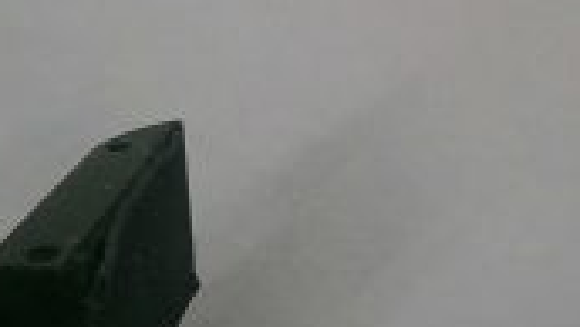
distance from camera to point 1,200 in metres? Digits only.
0.139
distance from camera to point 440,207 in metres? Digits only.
0.158
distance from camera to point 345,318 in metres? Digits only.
0.144
